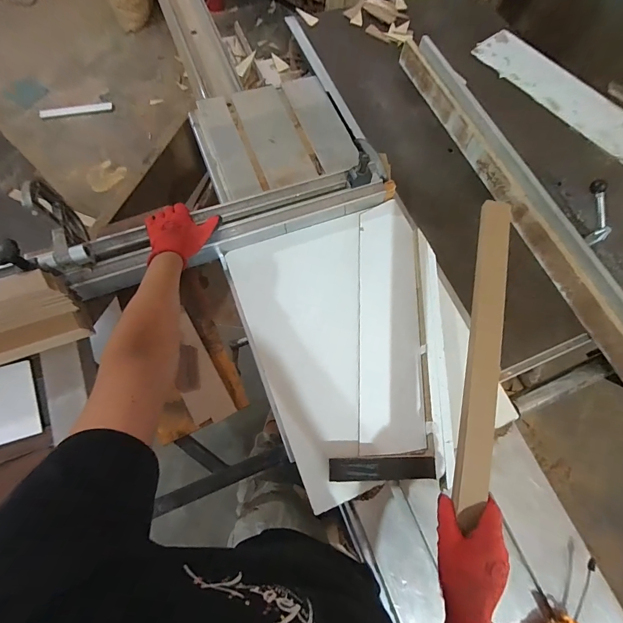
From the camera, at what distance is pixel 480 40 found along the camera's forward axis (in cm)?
101.1

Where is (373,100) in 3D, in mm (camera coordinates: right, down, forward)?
(177, -599, 906)

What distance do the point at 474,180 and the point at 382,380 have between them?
58.7cm

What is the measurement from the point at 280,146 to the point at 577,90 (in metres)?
0.907

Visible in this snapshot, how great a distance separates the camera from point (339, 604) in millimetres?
370

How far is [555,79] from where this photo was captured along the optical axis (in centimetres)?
95.5

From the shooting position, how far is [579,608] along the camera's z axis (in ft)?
1.675

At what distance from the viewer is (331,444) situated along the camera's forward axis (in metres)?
0.573

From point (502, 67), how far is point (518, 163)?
473 millimetres

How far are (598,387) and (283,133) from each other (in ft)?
5.129

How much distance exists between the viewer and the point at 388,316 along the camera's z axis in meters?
0.667

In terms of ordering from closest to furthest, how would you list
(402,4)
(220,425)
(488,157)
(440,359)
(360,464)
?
(360,464) → (440,359) → (488,157) → (402,4) → (220,425)

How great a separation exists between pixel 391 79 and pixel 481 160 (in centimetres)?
37.2

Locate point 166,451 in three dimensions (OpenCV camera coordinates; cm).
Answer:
(-62.0, 59.9, 136.5)

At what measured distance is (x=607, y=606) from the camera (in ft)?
1.699

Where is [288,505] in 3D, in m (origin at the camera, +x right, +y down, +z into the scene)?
(-0.046, 0.392, 0.646)

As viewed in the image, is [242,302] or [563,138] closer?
[242,302]

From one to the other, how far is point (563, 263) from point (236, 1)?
101.63 inches

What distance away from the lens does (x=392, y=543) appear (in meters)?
0.549

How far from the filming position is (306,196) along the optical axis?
70.2 cm

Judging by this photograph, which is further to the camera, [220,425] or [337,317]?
[220,425]

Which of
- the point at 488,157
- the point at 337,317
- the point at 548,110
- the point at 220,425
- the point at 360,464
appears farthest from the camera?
the point at 220,425

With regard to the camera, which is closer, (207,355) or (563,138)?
(207,355)
